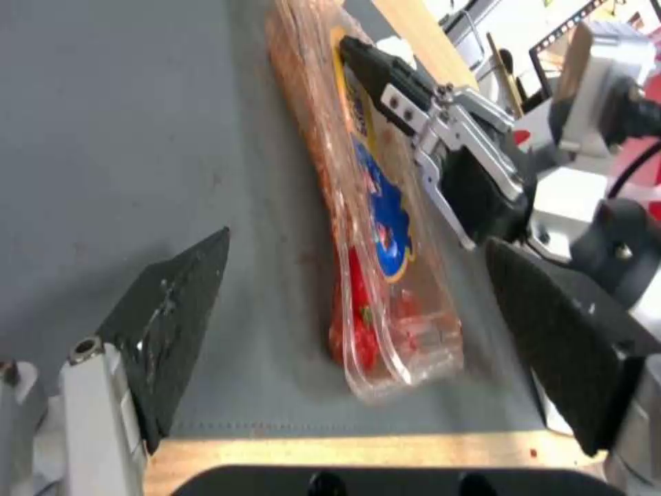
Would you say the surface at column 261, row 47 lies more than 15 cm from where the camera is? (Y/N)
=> Y
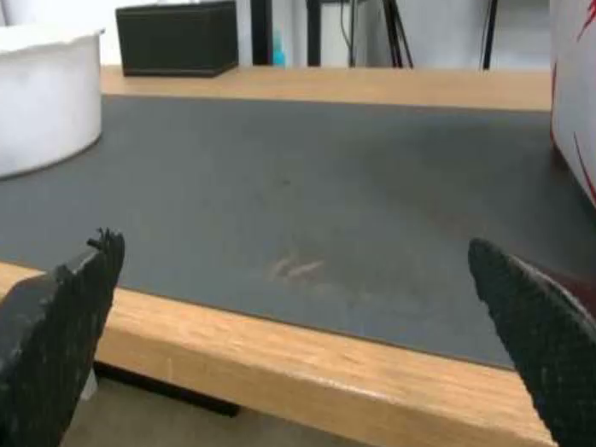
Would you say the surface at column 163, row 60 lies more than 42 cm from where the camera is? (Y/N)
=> Y
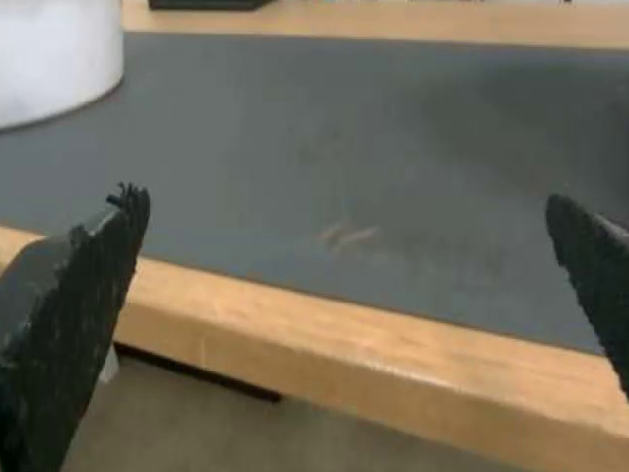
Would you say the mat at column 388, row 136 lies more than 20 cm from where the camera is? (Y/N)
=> Y
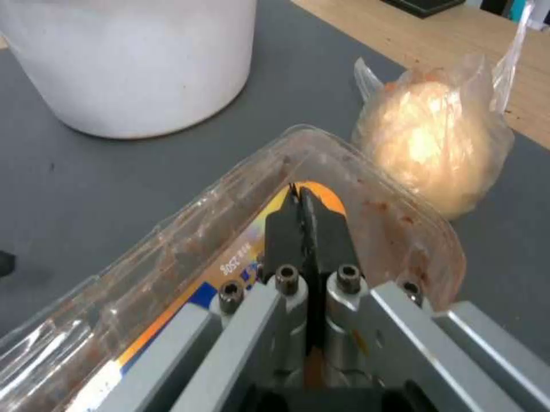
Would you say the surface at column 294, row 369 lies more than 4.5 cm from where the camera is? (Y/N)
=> Y
